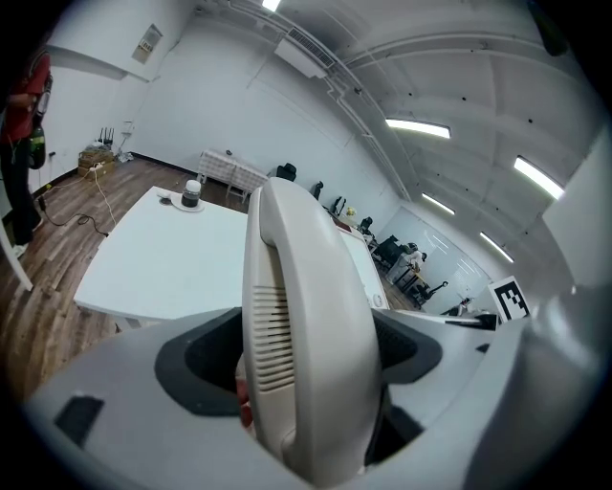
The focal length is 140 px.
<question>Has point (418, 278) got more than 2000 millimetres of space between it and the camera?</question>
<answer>yes</answer>
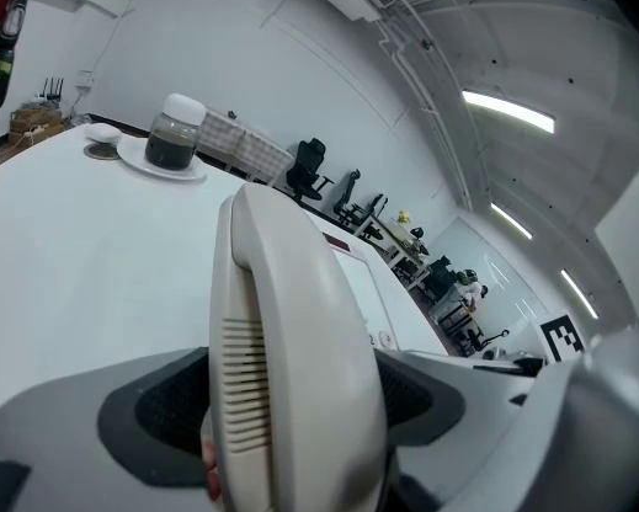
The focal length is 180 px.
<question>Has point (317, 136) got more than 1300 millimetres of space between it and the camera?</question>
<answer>yes</answer>
